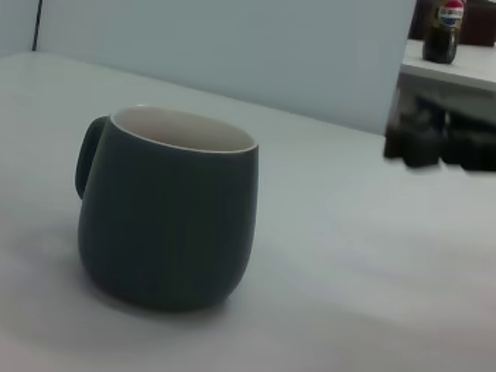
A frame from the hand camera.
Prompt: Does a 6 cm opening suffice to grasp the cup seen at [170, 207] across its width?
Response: no

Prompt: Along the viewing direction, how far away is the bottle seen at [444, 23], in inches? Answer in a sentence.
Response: The estimated depth of the bottle seen at [444, 23] from the camera is 66.1 in.

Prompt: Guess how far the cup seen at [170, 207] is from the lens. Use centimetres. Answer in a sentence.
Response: The distance from the camera to the cup seen at [170, 207] is 42.6 cm.

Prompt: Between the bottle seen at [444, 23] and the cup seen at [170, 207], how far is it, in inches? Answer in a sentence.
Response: distance from the cup seen at [170, 207] to the bottle seen at [444, 23] is roughly 55.0 in

